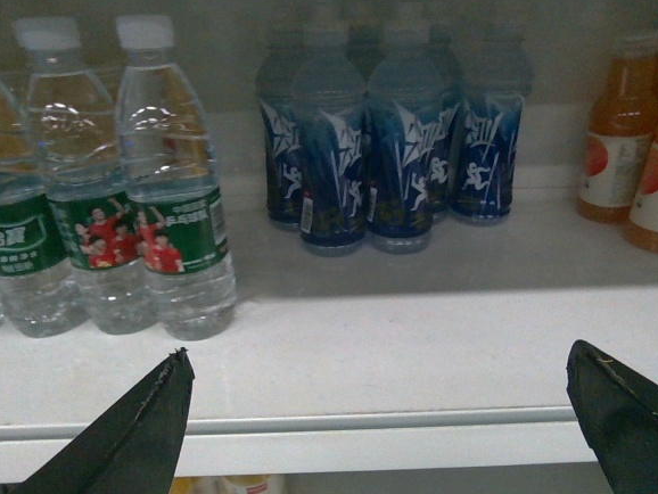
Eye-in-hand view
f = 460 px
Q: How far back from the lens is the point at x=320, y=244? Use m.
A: 0.466m
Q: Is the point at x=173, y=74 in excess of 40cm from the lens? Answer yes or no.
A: No
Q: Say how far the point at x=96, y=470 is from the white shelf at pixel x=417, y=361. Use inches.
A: 11.2in
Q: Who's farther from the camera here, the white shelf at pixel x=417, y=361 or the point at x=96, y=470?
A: The white shelf at pixel x=417, y=361
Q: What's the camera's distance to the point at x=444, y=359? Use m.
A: 0.329m
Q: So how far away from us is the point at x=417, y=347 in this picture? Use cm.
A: 34.0cm
